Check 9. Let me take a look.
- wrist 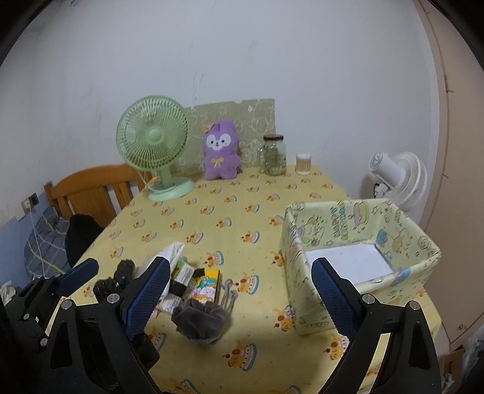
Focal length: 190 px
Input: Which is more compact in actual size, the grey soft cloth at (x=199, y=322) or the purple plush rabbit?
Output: the grey soft cloth
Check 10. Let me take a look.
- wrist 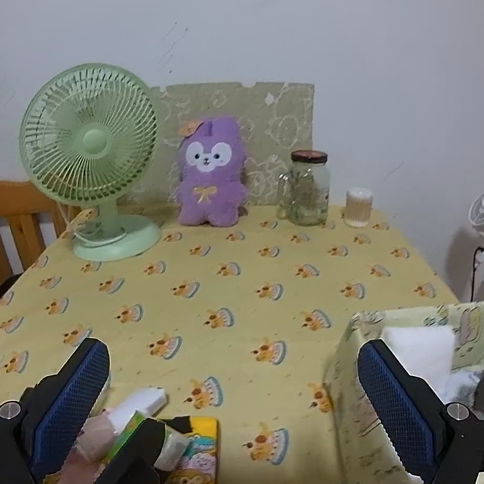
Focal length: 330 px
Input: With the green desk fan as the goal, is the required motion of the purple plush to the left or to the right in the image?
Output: left
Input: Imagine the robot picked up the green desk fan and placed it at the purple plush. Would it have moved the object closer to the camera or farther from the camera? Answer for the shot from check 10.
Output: farther
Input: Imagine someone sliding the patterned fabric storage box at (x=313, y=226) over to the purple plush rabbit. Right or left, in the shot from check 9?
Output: left
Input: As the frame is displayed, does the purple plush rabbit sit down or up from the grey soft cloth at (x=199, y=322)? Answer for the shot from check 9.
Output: up
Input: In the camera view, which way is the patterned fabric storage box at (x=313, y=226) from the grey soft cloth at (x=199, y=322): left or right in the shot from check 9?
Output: right
